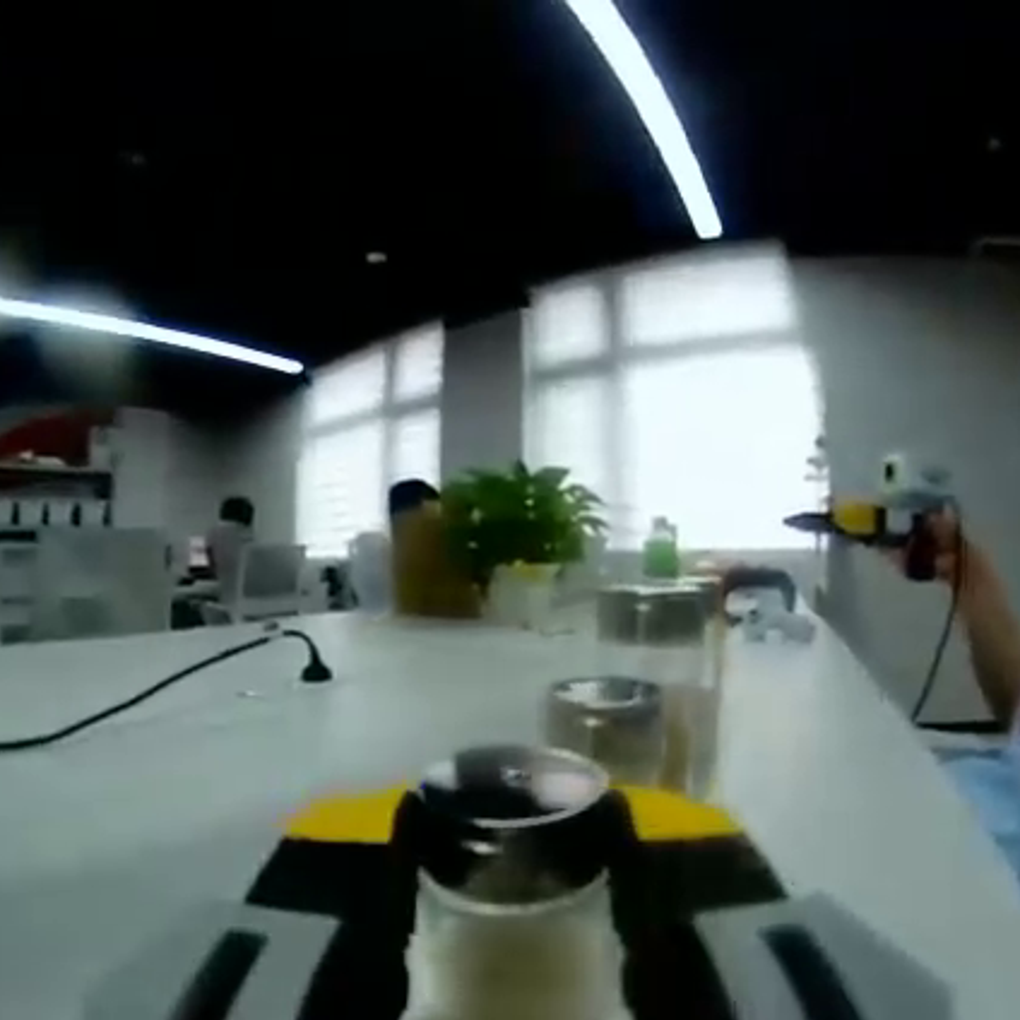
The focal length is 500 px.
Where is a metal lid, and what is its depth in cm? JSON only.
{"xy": [511, 831], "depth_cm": 8.6}
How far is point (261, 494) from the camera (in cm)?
450.7
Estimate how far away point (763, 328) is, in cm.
226.0
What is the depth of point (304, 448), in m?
4.176
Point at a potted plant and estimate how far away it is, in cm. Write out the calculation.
Position in the image: (520, 523)
Edges: (471, 581), (553, 467)
Size in the image = √((553 − 471)² + (581 − 467)²) = 140 px
Physical size ≈ 31.7 cm
Distance = focal length × physical size / size in the image = 500 × 31.7 / 140 = 113.2 cm
